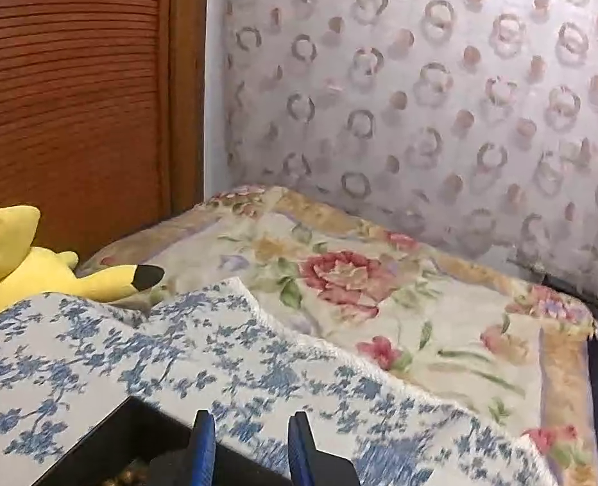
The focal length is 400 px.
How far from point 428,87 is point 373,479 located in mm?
1826

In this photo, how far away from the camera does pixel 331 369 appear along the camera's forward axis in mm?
686

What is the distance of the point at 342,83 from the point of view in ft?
6.131

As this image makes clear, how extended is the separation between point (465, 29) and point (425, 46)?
219 millimetres

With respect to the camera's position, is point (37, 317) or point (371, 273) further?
point (371, 273)

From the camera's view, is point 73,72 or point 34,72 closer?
point 34,72

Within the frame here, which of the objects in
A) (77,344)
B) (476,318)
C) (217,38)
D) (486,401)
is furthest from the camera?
(217,38)

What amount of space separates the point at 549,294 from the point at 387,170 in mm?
1050

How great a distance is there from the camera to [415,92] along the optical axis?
1748 mm

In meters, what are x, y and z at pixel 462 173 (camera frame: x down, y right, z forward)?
(-0.365, 0.789, 1.788)

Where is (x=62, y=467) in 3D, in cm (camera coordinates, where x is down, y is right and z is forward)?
(11.8, -12.9, 16.1)

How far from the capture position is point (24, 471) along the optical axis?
0.194 metres

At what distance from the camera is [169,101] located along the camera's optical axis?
1.177 metres

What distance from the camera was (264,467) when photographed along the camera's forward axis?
7.15 inches

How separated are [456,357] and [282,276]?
0.473 m

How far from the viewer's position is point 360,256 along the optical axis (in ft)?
3.835

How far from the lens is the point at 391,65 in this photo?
174.1cm

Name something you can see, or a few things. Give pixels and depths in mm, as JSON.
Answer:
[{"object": "wooden slatted wardrobe", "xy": [29, 87], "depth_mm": 714}, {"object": "box", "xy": [100, 453], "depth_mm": 189}]
